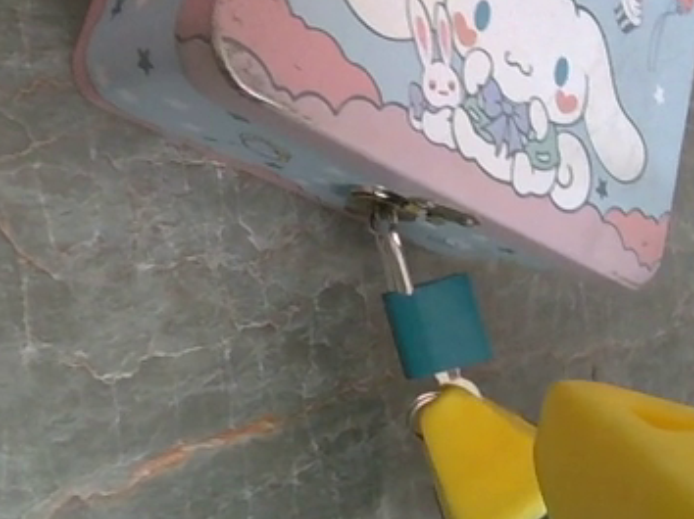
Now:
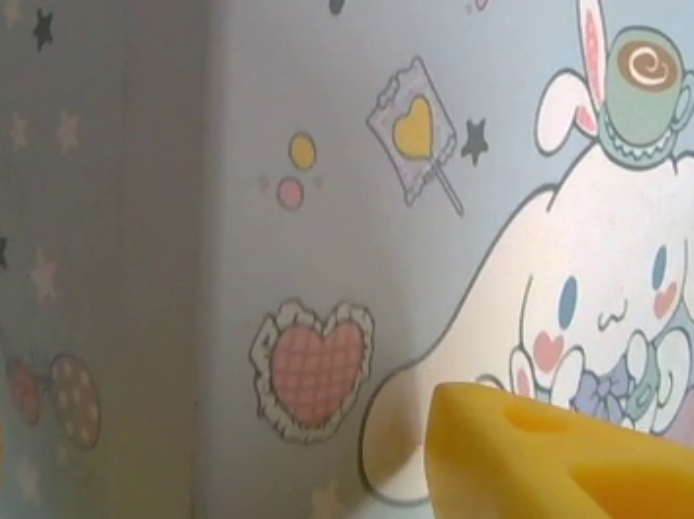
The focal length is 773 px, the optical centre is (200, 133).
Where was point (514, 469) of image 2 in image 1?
on the gripper
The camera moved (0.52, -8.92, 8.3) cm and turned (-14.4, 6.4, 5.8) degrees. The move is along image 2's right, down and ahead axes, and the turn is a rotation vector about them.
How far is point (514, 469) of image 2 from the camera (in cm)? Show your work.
Same point in image 1: it moves with the camera, so can't triangulate
Depth: about 7.0 cm
